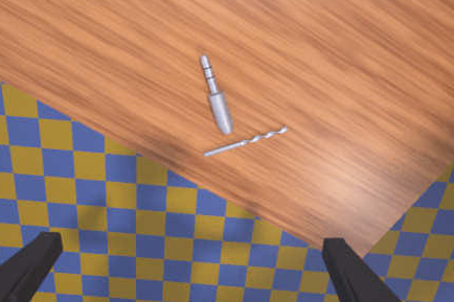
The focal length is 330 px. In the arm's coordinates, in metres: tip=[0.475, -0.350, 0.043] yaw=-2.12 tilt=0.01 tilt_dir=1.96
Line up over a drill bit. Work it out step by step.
Drill bit: at (243, 142)
Going straight down, the gripper lands at: (208, 120)
Error right in the image ≈ 0.028 m
Error up in the image ≈ -0.017 m
Image right, in the arm's axes = (cos(yaw), sin(yaw)) = (cos(-2.12), sin(-2.12)) = (-0.522, -0.853)
Image up, in the arm's axes = (-sin(yaw), cos(yaw)) = (0.853, -0.522)
Move = error right × image right + error up × image up = 0.028 × (-0.522, -0.853) + (-0.017) × (0.853, -0.522) = (-0.029, -0.015) m
Target = tip + move = (0.475, -0.350) + (-0.029, -0.015) = (0.446, -0.365) m
Length of the move = √((-0.029)² + (-0.015)²) = 0.033 m
Lined up already (within 0.02 m)? 0.033 ≥ 0.02, so no
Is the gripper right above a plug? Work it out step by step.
Plug: at (218, 98)
Going straight down, the gripper lands at: (208, 120)
Error right in the image ≈ 0.008 m
Error up in the image ≈ 0.022 m
Image right, in the arm's axes = (cos(yaw), sin(yaw)) = (cos(-2.12), sin(-2.12)) = (-0.522, -0.853)
Image up, in the arm's axes = (-sin(yaw), cos(yaw)) = (0.853, -0.522)
Move = error right × image right + error up × image up = 0.008 × (-0.522, -0.853) + 0.022 × (0.853, -0.522) = (0.015, -0.018) m
Target = tip + move = (0.475, -0.350) + (0.015, -0.018) = (0.490, -0.368) m
Length of the move = √(0.015² + (-0.018)²) = 0.023 m
Lined up (within 0.02 m)? 0.023 ≥ 0.02, so no
